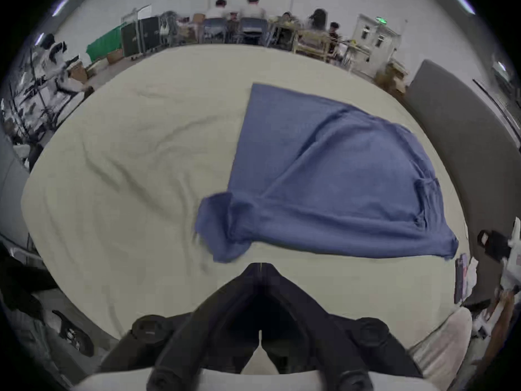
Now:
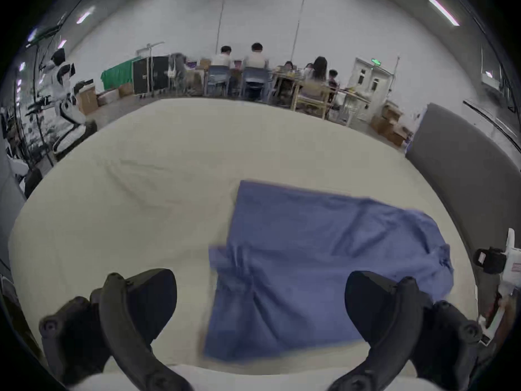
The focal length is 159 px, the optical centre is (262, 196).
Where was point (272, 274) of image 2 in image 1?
[277, 125]
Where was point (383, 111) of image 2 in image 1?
[386, 68]
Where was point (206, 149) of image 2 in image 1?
[218, 71]
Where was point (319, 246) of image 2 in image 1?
[311, 119]
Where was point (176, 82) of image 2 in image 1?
[169, 38]
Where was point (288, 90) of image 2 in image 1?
[288, 40]
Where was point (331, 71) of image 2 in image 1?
[332, 24]
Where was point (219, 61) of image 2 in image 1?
[214, 14]
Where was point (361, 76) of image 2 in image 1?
[364, 31]
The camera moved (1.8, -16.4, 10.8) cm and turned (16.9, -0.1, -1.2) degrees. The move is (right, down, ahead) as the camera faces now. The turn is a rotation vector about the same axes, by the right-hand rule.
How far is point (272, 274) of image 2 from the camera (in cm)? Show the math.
Match in image 1: (277, 125)
Lens distortion: too large to triangulate
Depth ≈ 21.7 cm
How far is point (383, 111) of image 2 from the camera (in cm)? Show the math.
Match in image 1: (386, 68)
Lens distortion: too large to triangulate
Depth ≈ 393.4 cm
